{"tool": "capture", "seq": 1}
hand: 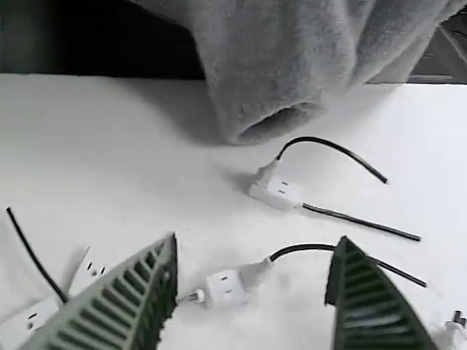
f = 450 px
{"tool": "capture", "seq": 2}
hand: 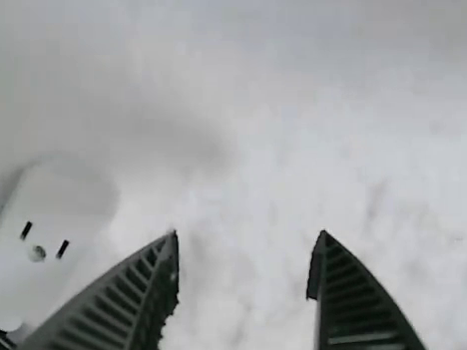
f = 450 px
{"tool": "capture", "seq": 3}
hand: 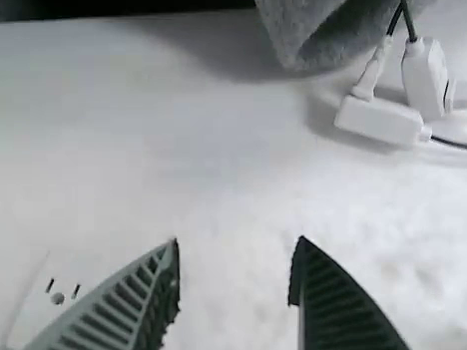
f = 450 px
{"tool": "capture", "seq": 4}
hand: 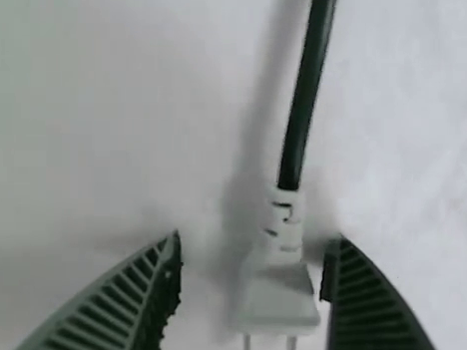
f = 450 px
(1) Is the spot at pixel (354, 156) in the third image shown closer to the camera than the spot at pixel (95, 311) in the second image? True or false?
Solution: False
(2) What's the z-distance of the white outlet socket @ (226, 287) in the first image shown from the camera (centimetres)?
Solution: 40.1 cm
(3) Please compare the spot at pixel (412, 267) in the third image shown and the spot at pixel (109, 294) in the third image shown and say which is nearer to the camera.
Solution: The spot at pixel (109, 294) in the third image shown
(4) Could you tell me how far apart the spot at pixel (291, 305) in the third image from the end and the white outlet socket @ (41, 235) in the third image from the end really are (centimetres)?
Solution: 8.7 cm
